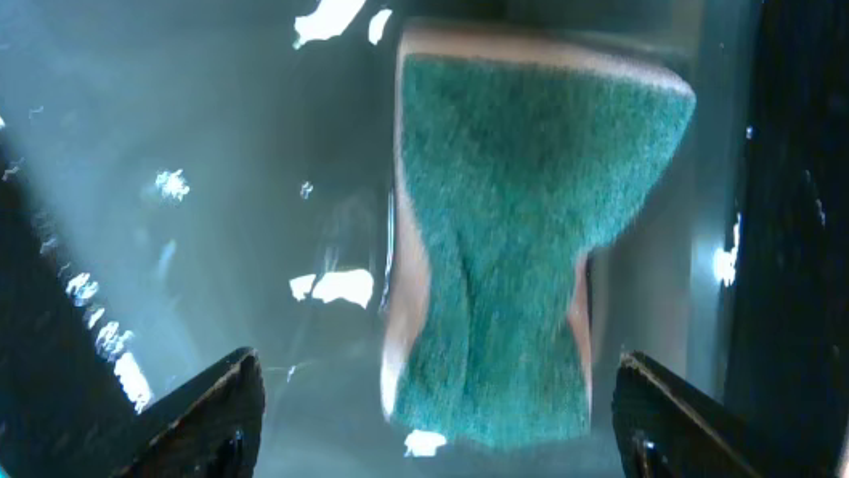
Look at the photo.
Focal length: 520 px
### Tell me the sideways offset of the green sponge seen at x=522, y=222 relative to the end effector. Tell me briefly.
Just about 1.6 cm to the right.

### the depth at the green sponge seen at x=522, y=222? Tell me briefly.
The camera is 10.0 cm from the green sponge seen at x=522, y=222.

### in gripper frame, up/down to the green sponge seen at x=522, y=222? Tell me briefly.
2.4 cm up relative to the gripper axis.

